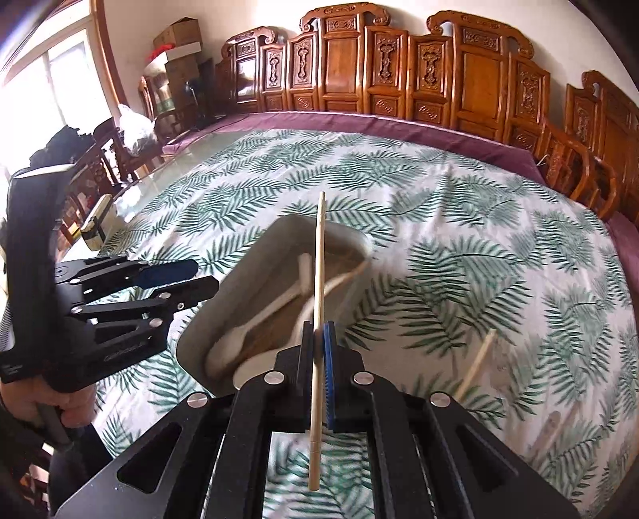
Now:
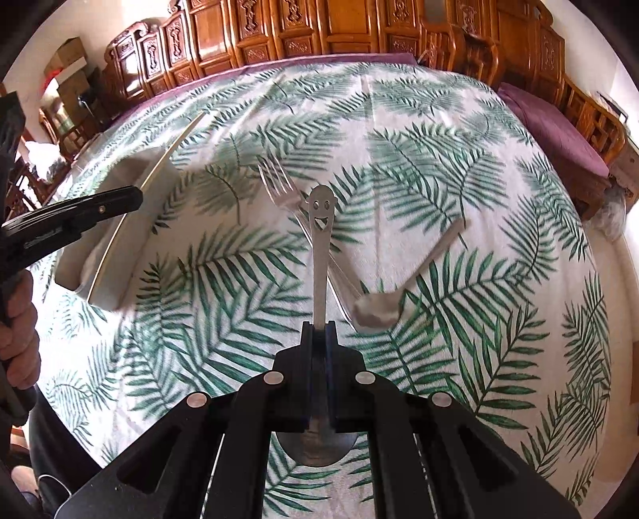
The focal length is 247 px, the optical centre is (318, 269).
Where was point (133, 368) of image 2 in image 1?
[309, 497]
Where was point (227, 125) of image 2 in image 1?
[414, 220]
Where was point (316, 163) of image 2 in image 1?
[514, 322]
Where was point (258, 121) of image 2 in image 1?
[451, 233]
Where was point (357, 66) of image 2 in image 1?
[514, 181]
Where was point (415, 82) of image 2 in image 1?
[562, 219]
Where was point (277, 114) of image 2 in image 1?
[468, 232]
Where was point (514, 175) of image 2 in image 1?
[616, 349]
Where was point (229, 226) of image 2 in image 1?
[446, 377]
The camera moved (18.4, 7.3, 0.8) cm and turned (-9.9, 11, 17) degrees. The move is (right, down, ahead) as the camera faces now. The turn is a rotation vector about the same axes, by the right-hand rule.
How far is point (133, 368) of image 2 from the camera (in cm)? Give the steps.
Same point in image 1: (309, 497)
Lens distortion: too large to triangulate
Depth: about 16.4 cm
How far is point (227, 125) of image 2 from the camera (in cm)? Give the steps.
Same point in image 1: (414, 220)
Lens distortion: too large to triangulate
Depth: about 32.3 cm
